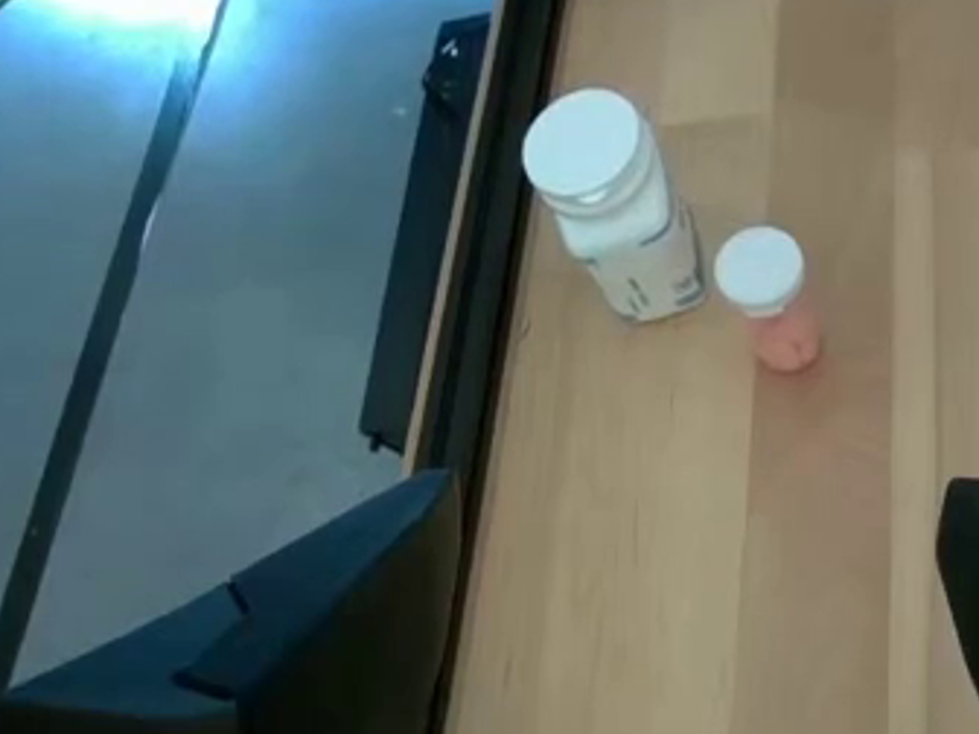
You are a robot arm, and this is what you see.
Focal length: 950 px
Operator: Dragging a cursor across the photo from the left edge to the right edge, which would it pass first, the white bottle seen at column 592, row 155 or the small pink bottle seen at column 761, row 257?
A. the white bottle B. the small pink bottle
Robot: A.
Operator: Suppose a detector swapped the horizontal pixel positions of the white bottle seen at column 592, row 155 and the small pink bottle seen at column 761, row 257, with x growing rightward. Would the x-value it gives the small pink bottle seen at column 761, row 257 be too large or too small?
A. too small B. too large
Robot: A.
